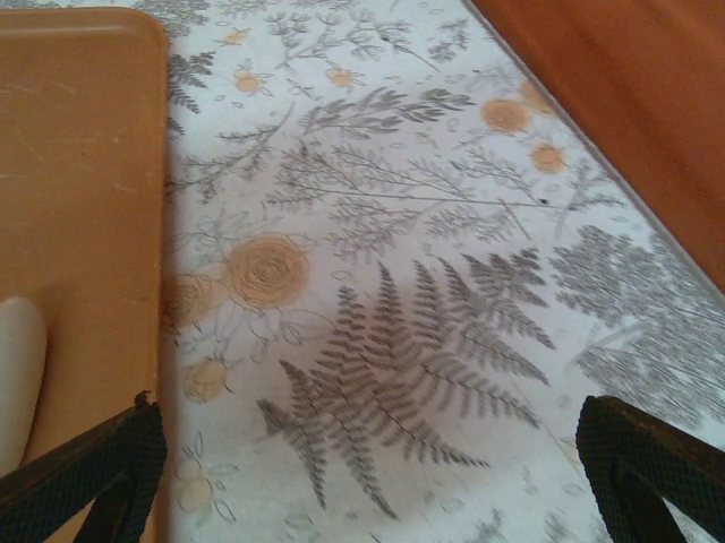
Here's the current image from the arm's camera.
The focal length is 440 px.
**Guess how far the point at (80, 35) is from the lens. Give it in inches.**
10.6 inches

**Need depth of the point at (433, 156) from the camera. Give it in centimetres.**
25.1 centimetres

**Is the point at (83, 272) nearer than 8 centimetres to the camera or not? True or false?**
false

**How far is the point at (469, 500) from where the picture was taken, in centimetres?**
17.3 centimetres

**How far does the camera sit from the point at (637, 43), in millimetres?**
269 millimetres

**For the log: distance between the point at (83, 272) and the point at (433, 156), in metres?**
0.188 metres

